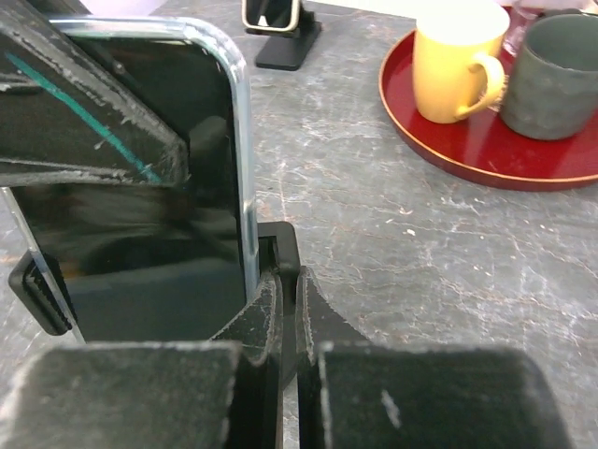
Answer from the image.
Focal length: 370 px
Input: What is the Euclidean distance from the gripper fingertips to the red tray @ (478, 150)? No need to be exact.
Output: 321 mm
